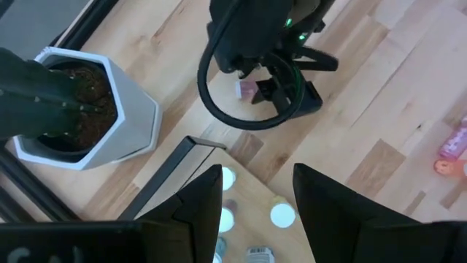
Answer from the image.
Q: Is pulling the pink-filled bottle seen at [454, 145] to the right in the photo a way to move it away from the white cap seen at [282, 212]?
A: yes
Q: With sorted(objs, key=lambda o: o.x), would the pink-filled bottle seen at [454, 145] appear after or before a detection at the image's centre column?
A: after
